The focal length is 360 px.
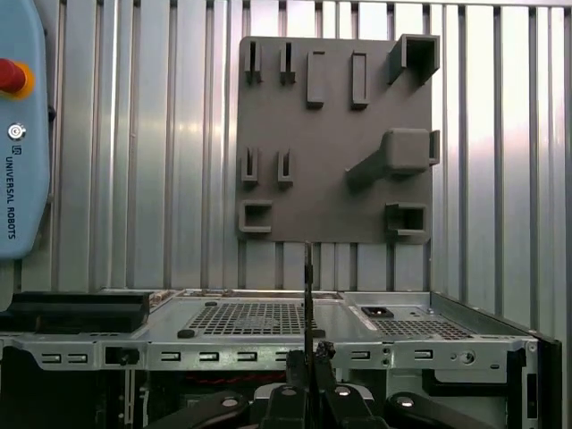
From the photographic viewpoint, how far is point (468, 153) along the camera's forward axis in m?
0.381

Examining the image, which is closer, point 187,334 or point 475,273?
point 187,334

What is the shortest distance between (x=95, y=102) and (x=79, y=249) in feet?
0.515

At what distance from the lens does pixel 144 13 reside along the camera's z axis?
0.377m

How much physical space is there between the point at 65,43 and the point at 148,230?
0.718 feet

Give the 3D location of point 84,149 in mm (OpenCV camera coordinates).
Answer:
(-211, -73, 371)

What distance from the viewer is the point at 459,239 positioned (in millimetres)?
378

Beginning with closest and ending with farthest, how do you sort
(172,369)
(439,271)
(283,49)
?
(172,369) < (283,49) < (439,271)

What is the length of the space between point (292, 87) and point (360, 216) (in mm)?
154

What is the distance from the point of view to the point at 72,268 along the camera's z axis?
36.7 centimetres

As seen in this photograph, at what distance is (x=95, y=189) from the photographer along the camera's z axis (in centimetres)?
37.1

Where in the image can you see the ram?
[308,286]

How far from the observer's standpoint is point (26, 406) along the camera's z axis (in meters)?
0.266

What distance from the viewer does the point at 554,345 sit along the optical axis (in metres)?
0.208

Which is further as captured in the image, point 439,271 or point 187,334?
point 439,271

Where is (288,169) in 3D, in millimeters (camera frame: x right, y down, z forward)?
(3, -50, 353)

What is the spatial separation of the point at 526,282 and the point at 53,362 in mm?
432

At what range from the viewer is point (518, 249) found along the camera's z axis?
37.8cm
